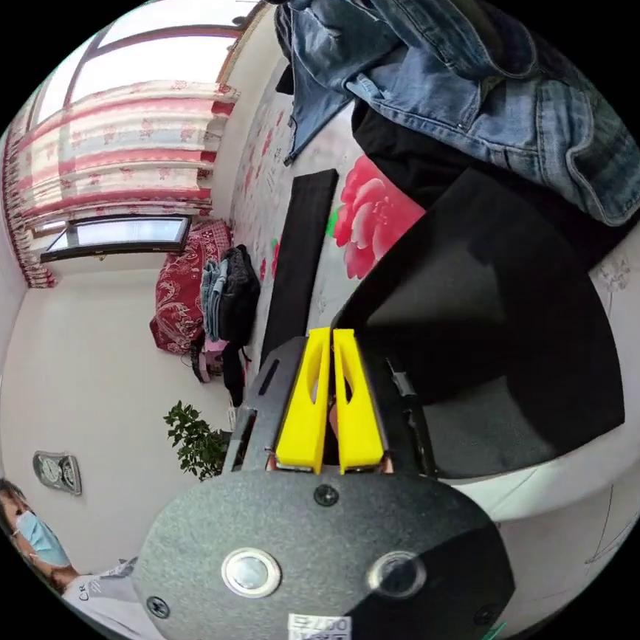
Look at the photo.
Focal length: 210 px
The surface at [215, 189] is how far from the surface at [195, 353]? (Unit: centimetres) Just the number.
163.2
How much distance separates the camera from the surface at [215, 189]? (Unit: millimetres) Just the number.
1746
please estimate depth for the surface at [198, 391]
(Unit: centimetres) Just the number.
160.4
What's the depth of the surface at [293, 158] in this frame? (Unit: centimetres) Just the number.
56.2
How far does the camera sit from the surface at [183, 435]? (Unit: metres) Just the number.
1.056
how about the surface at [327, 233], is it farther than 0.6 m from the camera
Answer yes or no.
no
